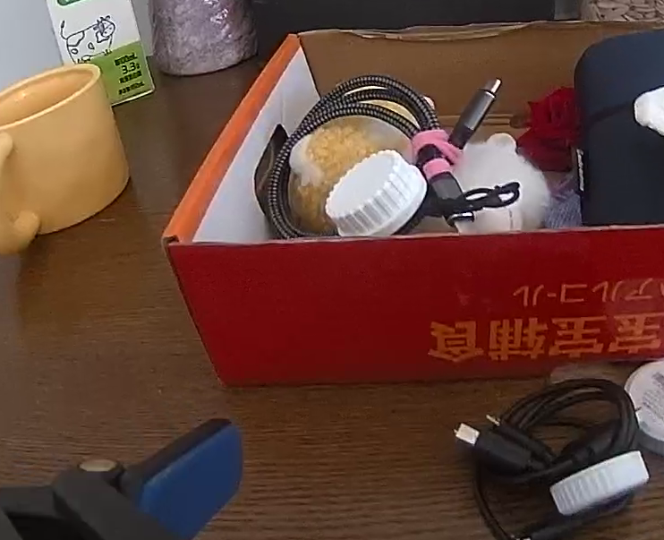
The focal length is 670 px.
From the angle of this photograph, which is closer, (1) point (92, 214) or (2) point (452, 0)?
(1) point (92, 214)

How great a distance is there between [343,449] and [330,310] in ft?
0.165

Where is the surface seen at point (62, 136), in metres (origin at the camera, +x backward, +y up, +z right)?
(-0.369, 0.077, -0.162)

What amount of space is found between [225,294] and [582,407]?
13.3cm

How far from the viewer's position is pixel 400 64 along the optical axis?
400 mm

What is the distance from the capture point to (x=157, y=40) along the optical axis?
0.587 m

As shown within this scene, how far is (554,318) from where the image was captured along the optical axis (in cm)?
21.9

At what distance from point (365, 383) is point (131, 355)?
112 mm

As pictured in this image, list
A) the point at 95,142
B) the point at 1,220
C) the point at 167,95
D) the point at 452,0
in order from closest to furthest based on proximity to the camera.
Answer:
the point at 1,220, the point at 95,142, the point at 452,0, the point at 167,95

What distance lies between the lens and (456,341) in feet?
0.762

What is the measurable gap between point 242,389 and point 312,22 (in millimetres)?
376

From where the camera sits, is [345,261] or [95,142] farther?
[95,142]

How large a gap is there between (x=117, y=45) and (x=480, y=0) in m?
0.308

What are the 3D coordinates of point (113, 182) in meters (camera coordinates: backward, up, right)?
(-0.412, 0.055, -0.142)

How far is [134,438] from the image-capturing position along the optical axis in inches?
9.96

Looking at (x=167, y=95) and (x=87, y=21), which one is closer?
(x=87, y=21)

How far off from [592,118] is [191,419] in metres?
0.232

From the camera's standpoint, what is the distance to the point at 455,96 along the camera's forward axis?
1.337 ft

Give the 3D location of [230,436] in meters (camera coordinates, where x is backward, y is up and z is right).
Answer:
(-0.130, -0.033, -0.021)

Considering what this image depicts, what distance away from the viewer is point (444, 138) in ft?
0.907

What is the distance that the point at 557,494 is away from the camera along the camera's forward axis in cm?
18.2

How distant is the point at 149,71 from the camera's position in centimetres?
56.1

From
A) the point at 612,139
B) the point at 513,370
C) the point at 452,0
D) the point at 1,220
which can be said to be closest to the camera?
the point at 513,370
